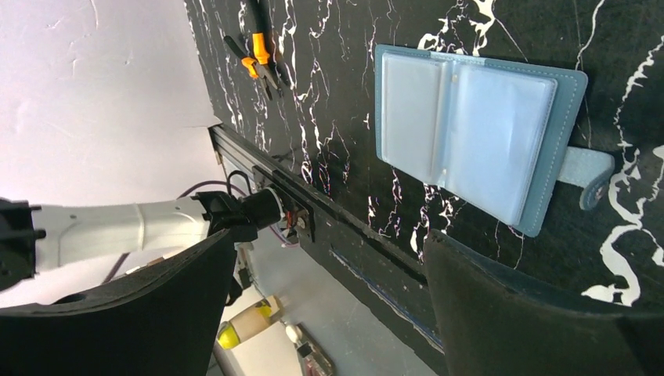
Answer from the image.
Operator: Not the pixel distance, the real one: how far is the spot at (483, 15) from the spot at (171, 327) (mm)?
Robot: 224 millimeters.
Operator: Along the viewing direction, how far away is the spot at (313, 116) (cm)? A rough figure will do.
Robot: 41 centimeters.
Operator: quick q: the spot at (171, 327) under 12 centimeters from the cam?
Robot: Yep.
